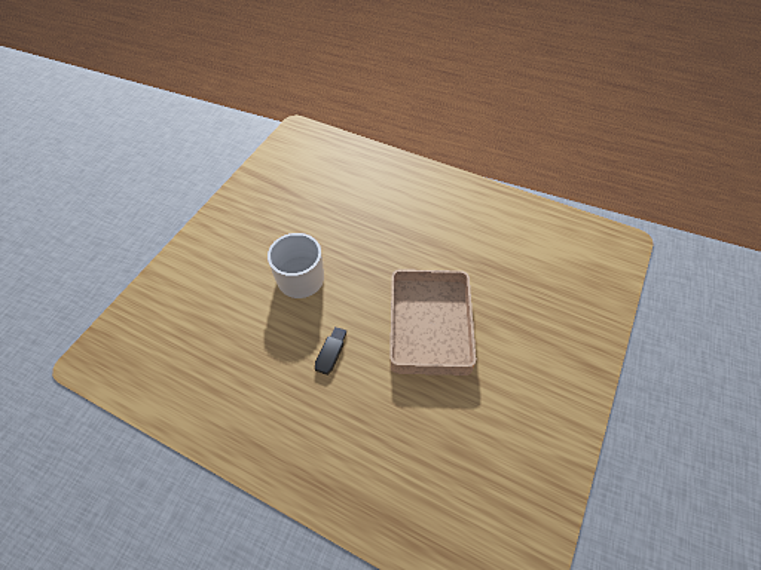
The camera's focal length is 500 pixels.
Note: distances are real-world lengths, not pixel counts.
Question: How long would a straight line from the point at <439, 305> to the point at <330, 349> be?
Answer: 11.3 centimeters

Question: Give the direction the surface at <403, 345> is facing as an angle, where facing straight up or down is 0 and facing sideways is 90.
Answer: 0°

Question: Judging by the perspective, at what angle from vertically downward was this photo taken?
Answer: 34°

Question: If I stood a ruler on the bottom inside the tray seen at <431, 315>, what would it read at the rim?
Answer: 1.6 centimeters

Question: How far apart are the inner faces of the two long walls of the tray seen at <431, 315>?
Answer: 7.0 centimeters

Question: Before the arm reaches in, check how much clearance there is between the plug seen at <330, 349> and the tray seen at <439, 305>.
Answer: 4.0 centimeters

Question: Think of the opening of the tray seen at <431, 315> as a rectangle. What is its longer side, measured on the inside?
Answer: 9.6 centimeters

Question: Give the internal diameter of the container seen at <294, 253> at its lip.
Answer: 4.5 centimeters

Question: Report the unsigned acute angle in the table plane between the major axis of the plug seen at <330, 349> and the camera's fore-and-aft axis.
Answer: 21°

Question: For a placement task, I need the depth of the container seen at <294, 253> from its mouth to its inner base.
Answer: 3.4 centimeters

